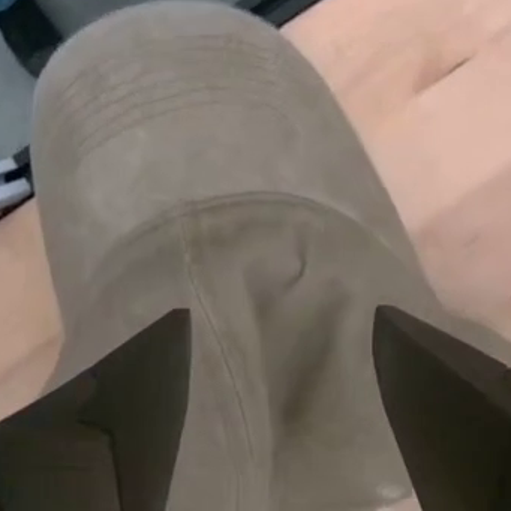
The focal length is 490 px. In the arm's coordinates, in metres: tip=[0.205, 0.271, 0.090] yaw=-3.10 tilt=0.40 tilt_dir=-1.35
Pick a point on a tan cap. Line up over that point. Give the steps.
Tan cap: at (216, 242)
Going straight down, the gripper lands at: (284, 307)
Error right in the image ≈ -0.022 m
Error up in the image ≈ 0.021 m
Image right, in the arm's axes = (cos(yaw), sin(yaw)) = (cos(-3.10), sin(-3.10)) = (-0.999, -0.042)
Image up, in the arm's axes = (-sin(yaw), cos(yaw)) = (0.042, -0.999)
Move = error right × image right + error up × image up = -0.022 × (-0.999, -0.042) + 0.021 × (0.042, -0.999) = (0.023, -0.020) m
Goal = tip + move = (0.205, 0.271) + (0.023, -0.020) = (0.228, 0.251) m
Length of the move = √(0.023² + (-0.020)²) = 0.030 m
Lined up before the move (within 0.02 m)? 0.030 ≥ 0.02, so no
